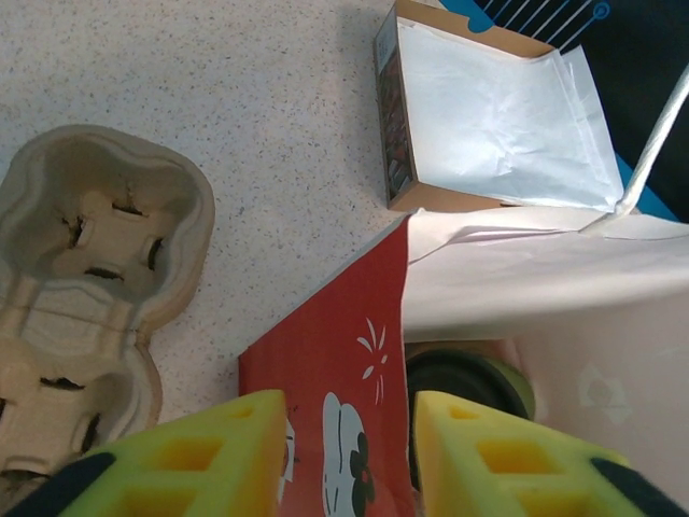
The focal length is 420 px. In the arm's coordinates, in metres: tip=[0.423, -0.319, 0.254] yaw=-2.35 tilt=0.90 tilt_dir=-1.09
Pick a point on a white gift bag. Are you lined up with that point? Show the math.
White gift bag: pixel (582, 290)
Spot straight below the gripper: (284, 415)
Gap right in the picture ≈ 0.140 m
Gap up in the picture ≈ 0.059 m
Picture right, in the arm's axes = (cos(yaw), sin(yaw)) = (cos(-2.35), sin(-2.35)) = (-0.703, -0.711)
Picture up, in the arm's axes = (-sin(yaw), cos(yaw)) = (0.711, -0.703)
Move = gap right × picture right + gap up × picture up = 0.140 × (-0.703, -0.711) + 0.059 × (0.711, -0.703) = (-0.056, -0.141) m
Target = tip + move = (0.423, -0.319) + (-0.056, -0.141) = (0.367, -0.460) m
Length of the move = √((-0.056)² + (-0.141)²) = 0.152 m
Lined up (within 0.02 m)? 0.152 ≥ 0.02, so no
